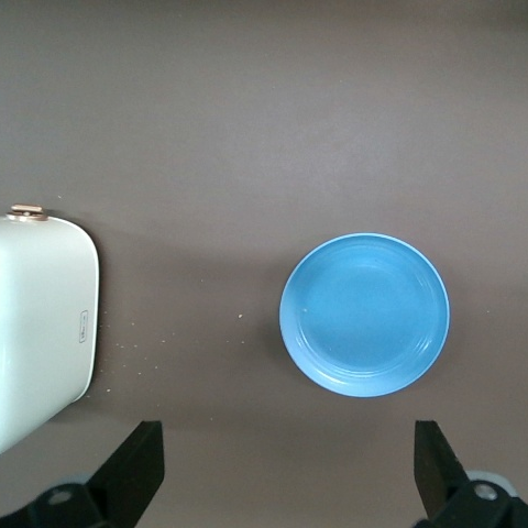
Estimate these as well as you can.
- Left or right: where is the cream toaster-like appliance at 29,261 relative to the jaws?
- Going by the photo, left.
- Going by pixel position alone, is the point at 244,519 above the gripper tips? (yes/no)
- No.
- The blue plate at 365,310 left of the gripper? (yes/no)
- no
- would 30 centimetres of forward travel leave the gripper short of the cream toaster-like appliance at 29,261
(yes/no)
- no
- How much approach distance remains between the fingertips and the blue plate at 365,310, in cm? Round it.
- About 35 centimetres along the axis.
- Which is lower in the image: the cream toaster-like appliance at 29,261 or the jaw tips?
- In the image, the jaw tips appear lower than the cream toaster-like appliance at 29,261.
